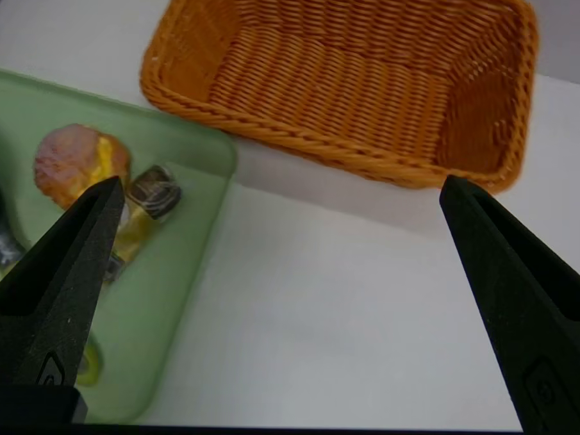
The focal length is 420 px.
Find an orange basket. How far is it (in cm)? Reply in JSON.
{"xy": [344, 82], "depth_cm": 40.5}
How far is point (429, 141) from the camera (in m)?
0.382
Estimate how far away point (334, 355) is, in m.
0.332
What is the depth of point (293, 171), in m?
0.387
